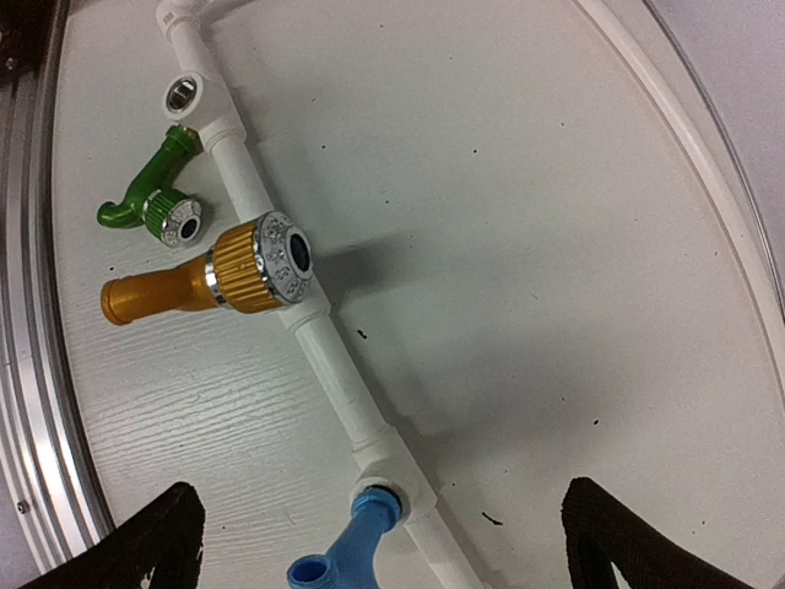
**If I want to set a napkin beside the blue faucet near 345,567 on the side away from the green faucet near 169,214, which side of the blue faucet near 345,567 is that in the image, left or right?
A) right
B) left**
A

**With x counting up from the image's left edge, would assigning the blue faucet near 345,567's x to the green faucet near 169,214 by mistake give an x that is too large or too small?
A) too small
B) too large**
B

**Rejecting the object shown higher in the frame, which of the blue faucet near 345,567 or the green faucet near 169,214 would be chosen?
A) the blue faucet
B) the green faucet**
A

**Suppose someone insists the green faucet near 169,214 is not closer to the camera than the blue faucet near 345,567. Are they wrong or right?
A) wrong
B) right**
B

